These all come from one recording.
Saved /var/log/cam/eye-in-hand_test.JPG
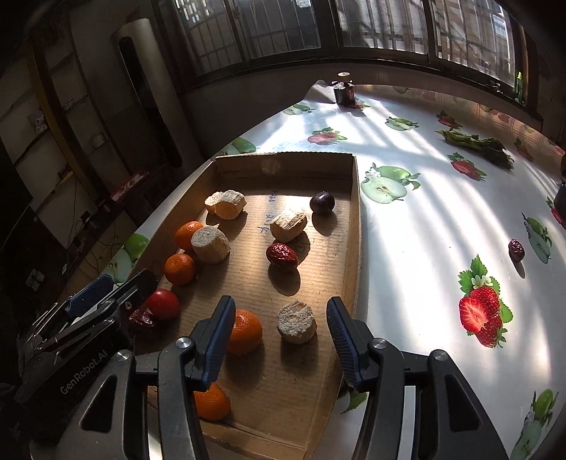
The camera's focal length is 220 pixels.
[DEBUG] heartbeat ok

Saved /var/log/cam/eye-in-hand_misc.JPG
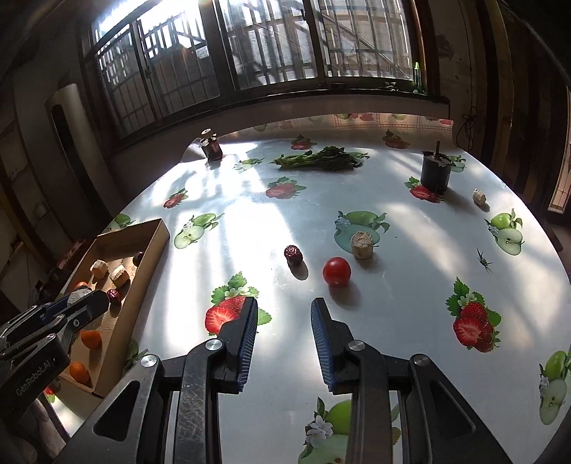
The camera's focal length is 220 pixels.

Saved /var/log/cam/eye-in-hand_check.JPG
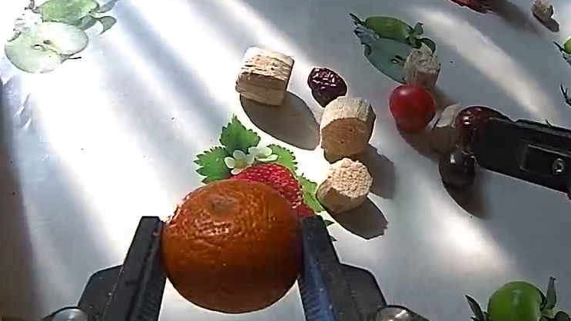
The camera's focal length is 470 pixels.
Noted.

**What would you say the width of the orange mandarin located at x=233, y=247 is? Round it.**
About 3 cm.

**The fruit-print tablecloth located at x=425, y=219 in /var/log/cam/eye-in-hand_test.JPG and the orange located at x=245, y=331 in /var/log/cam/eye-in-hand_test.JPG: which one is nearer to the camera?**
It's the orange.

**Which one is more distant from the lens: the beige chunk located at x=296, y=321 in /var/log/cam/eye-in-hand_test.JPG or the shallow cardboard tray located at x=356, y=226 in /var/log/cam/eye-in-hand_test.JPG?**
My answer is the shallow cardboard tray.

